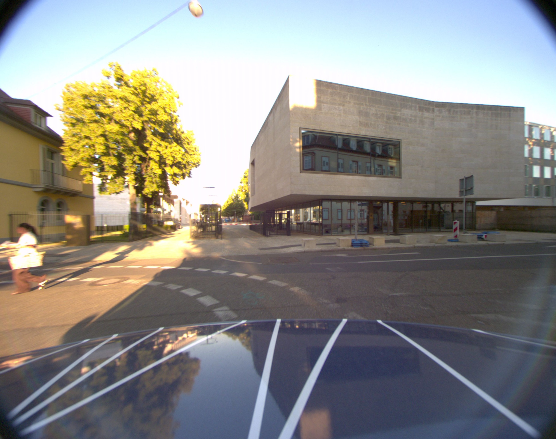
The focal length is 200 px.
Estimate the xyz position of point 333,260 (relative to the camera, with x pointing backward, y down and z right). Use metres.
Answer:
(-8.23, 1.66, 2.28)

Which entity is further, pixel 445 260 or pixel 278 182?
pixel 278 182

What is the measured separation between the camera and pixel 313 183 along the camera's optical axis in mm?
12544

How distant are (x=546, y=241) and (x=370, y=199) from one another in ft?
36.8

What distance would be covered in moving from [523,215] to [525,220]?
1.59 feet

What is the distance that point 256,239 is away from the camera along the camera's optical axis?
50.4 ft

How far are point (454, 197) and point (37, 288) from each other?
22.6 metres

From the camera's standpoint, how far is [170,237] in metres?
17.7

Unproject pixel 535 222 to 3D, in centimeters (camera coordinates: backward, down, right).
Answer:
(-1785, 4, 2348)

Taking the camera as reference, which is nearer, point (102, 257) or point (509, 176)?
point (102, 257)

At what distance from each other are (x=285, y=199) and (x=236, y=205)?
43.7m

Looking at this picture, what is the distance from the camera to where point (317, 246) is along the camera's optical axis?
11690 millimetres

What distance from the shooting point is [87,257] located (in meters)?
9.61

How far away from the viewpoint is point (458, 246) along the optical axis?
11.1 meters

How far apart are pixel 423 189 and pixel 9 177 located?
27640mm

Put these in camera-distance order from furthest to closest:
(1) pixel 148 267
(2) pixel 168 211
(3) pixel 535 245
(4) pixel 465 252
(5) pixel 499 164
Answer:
(2) pixel 168 211 > (5) pixel 499 164 > (3) pixel 535 245 > (4) pixel 465 252 > (1) pixel 148 267

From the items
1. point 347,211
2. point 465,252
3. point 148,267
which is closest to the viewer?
point 148,267

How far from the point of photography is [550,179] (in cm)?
3370

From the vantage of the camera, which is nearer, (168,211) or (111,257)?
(111,257)

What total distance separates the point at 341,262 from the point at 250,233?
14.3m

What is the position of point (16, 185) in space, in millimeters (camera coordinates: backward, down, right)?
(-12287, -2299, -16545)

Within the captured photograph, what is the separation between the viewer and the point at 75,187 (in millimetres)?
17498

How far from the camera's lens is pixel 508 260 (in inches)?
303
